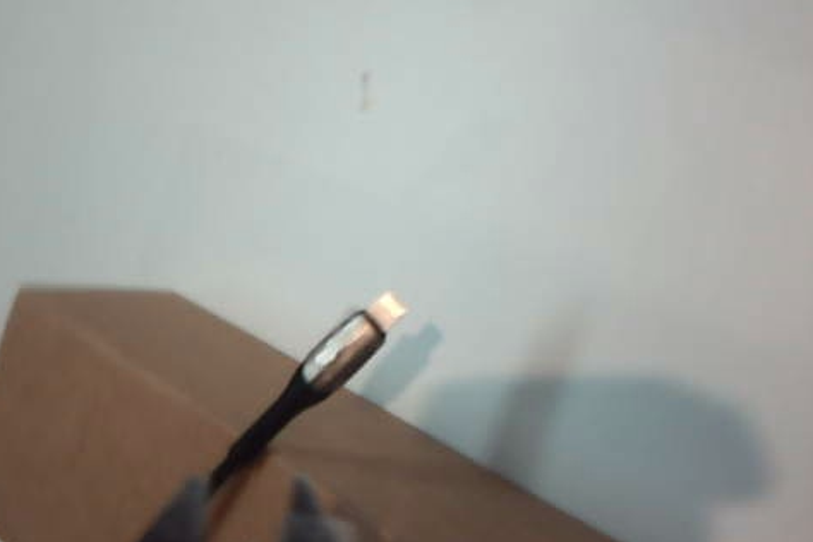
Query: Is the small pale metal plug at (390,307) beyond where the jaws end up after a 1 in advance along their pointing direction? (Y/N)
Result: Y
Query: Is the small pale metal plug at (390,307) to the gripper's left or to its right?
Result: Right
